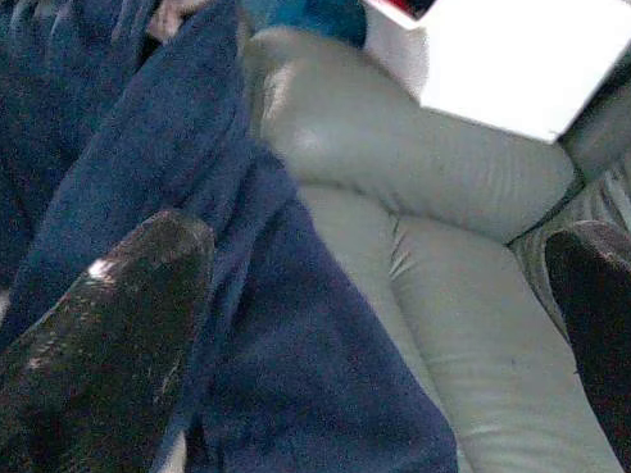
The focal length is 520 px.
**Question:** Hey, which is nearer the camera, the point at (137, 232) or the point at (585, 40)?
**Answer:** the point at (137, 232)

**Question:** Hey, which is nearer the camera, the point at (512, 414) or the point at (295, 27)?
**Answer:** the point at (512, 414)

**Question:** Hey, which is nearer the camera, the point at (464, 99) or the point at (28, 374)?
**Answer:** the point at (28, 374)

**Question:** The point at (334, 60) — depth in m? Round it.
**Answer:** 0.89 m or so.

**Question:** What is the direct line distance between the point at (512, 414) and the point at (334, 60) in m? Round it.
**Answer:** roughly 0.62 m

